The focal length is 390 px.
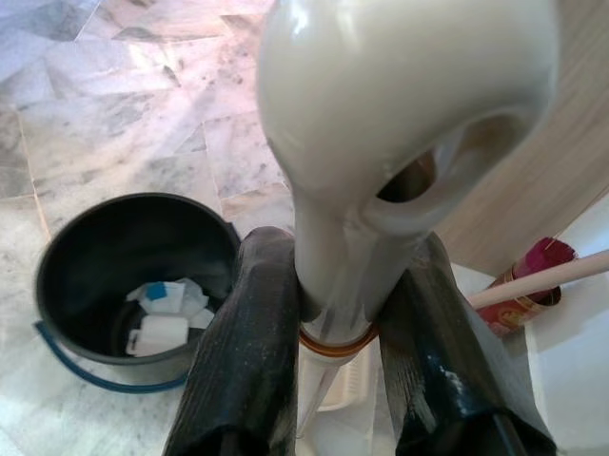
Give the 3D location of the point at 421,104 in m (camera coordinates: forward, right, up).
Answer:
(0.072, 0.021, 0.023)

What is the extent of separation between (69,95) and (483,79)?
1.349m

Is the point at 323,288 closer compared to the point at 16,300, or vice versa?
the point at 323,288

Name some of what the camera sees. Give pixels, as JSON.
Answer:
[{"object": "reddish can", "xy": [522, 301]}]

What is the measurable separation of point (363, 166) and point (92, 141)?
1165 millimetres

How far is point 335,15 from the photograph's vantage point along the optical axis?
0.069m

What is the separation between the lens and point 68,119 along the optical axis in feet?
3.563

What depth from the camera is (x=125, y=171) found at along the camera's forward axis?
40.01 inches

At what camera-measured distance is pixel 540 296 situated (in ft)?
2.460

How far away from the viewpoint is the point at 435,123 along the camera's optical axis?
7.5cm

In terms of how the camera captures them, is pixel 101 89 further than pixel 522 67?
Yes

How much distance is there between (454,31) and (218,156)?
3.618ft

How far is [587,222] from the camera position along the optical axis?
0.813 metres

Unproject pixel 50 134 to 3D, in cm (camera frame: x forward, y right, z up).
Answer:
(104.2, -68.9, 24.7)

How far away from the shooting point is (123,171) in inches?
39.99

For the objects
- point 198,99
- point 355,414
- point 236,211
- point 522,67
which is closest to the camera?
point 522,67

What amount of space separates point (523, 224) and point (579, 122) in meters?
0.284

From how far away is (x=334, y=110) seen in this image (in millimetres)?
77
